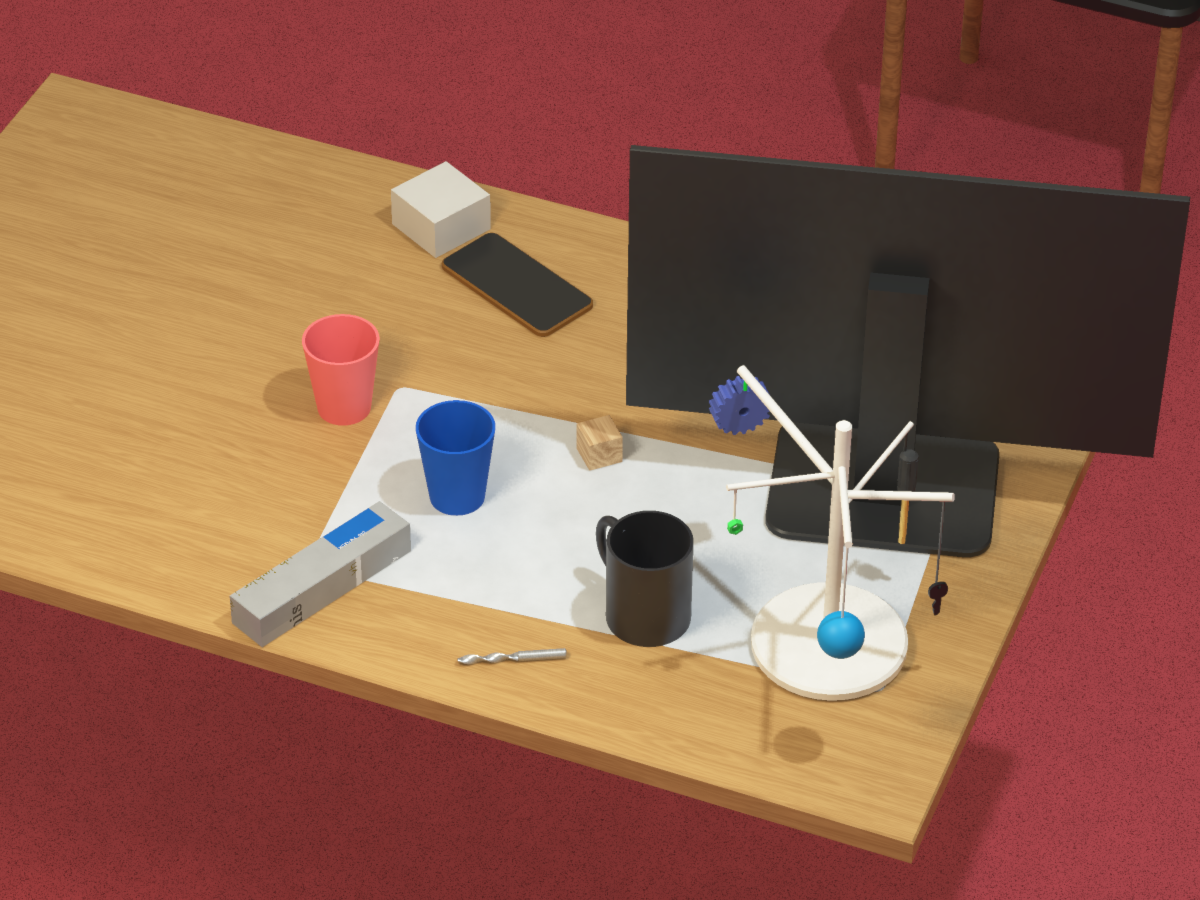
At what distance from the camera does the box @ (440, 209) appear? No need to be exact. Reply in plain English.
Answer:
Looking through the camera, the box @ (440, 209) is about 4.0 meters away.
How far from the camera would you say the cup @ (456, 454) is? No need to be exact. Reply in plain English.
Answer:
The cup @ (456, 454) sits 3.6 meters from the camera.
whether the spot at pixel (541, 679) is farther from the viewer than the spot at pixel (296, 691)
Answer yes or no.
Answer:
No
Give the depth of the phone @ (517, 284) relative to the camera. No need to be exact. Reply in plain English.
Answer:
From the look of it, the phone @ (517, 284) is 3.9 meters from the camera.
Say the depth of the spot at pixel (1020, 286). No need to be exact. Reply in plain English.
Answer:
The camera is separated from the spot at pixel (1020, 286) by 3.5 meters.
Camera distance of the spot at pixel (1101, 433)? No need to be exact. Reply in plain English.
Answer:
Along the camera's viewing axis, the spot at pixel (1101, 433) is 3.6 meters out.
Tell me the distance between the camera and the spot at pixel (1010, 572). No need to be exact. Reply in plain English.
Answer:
The spot at pixel (1010, 572) has a depth from the camera of 3.6 meters.
